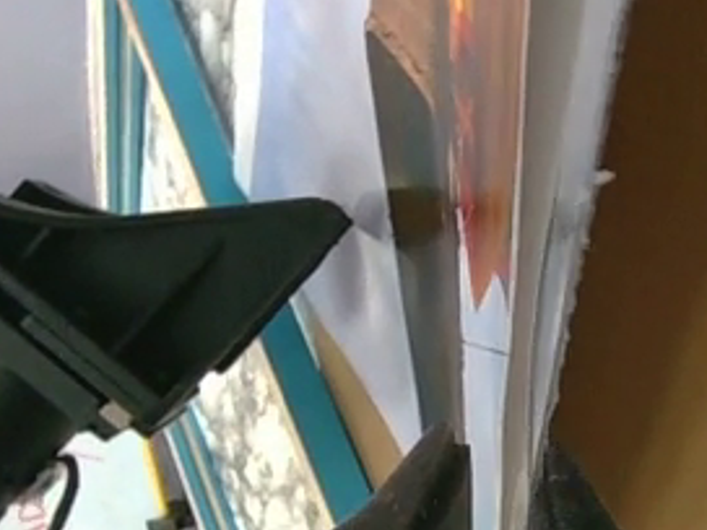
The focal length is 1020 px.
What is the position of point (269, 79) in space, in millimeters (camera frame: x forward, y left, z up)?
(450, 34, 78)

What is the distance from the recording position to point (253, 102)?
18.79 inches

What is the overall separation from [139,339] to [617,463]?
0.518ft

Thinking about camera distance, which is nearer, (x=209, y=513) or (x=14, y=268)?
(x=14, y=268)

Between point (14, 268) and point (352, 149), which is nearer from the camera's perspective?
point (14, 268)

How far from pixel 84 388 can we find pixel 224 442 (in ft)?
1.251

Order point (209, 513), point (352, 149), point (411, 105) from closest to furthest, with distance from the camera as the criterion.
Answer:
point (411, 105) → point (352, 149) → point (209, 513)

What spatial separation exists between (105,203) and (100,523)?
271mm

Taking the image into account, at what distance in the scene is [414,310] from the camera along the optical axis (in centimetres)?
34.9

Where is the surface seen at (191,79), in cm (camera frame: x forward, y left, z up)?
(52.4, 7.6, 9.0)

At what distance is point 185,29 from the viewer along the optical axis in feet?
1.822

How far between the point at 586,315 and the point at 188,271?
137 mm

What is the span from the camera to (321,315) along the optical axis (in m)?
0.446

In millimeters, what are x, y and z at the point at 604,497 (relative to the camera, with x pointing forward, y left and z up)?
(262, -66, -62)

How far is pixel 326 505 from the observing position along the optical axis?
16.99 inches

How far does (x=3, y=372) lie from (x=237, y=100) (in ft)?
0.655

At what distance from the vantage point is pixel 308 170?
42.3cm

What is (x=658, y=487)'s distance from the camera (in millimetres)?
238

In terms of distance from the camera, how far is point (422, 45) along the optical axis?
302 mm

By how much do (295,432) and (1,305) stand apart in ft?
0.488

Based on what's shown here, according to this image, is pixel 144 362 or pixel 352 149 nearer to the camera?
pixel 144 362

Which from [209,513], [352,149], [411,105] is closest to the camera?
[411,105]

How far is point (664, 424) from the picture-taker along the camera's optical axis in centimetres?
23.1
